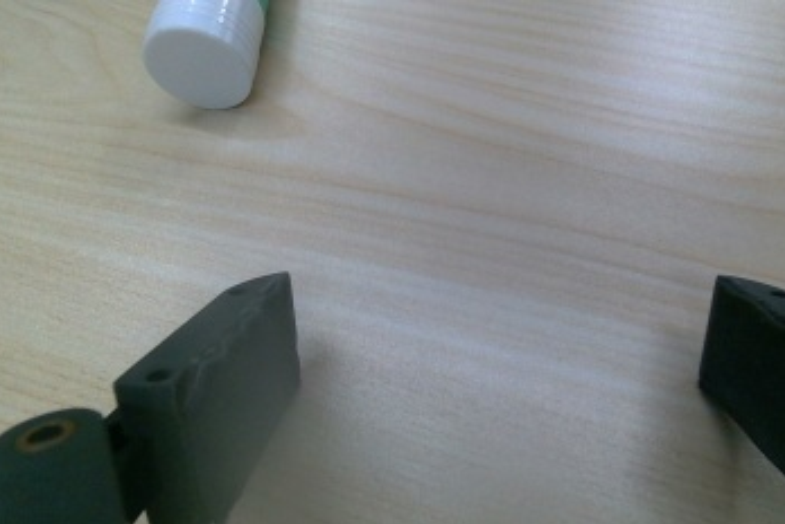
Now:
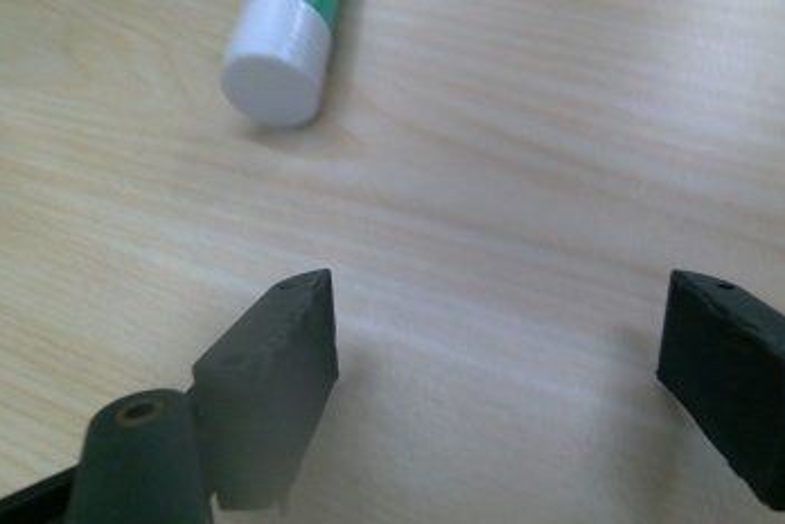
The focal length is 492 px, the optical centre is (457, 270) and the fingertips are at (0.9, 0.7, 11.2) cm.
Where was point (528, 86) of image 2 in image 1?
[478, 59]
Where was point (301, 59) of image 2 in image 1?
[231, 36]
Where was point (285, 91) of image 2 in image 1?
[216, 71]
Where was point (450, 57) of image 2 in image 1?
[392, 32]
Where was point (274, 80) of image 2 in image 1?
[203, 58]
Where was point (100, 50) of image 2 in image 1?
[16, 39]
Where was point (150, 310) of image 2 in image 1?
[74, 303]
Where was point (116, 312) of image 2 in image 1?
[36, 308]
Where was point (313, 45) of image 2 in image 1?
[244, 22]
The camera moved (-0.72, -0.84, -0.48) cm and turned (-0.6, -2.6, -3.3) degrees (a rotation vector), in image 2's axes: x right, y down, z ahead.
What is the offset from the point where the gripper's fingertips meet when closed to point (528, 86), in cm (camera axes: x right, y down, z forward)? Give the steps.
Same point in image 1: (478, 59)
Lens distortion: small
Corrected for the turn = (478, 59) rotated by (0.6, 2.6, 3.3) degrees = (513, 54)
Disparity in y = 54 - 86 = -32 px
Pixels from centre = 54 - 270 = -216 px
Depth = (focal length * move down - pixels from centre * move ahead) / disparity = (492 * (-0.84) - (-216) * (-0.48)) / (-32) = (-413.28 - 103.68) / (-32) = -516.96 / (-32) = 16.2 cm
Right of the camera = (x - centre x) * depth / focal length = (528 - 457) * 16.2 / 492 = 2.3 cm
Down from the camera = (y - centre y) * depth / focal length = (86 - 270) * 16.2 / 492 = -6.1 cm
Offset = (right, down, depth) - fingertips = (2.3, -6.1, 16.2) - (0.9, 0.7, 11.2) = (1.4, -6.8, 5.0) cm
Between the fingers? no
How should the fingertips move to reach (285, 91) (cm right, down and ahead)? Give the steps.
Same point in image 1: (216, 71)
Lens distortion: small
Corrected for the turn = (216, 71) rotated by (0.6, 2.6, 3.3) degrees = (254, 56)
Disparity in y = 56 - 91 = -35 px
Pixels from centre = 56 - 270 = -214 px
Depth = (focal length * move down - pixels from centre * move ahead) / disparity = (492 * (-0.84) - (-214) * (-0.48)) / (-35) = (-413.28 - 102.72) / (-35) = -516 / (-35) = 14.7 cm
Right of the camera = (x - centre x) * depth / focal length = (285 - 457) * 14.7 / 492 = -5.1 cm
Down from the camera = (y - centre y) * depth / focal length = (91 - 270) * 14.7 / 492 = -5.3 cm
Offset = (right, down, depth) - fingertips = (-5.1, -5.3, 14.7) - (0.9, 0.7, 11.2) = (-6.0, -6.0, 3.5) cm
Between the fingers? no
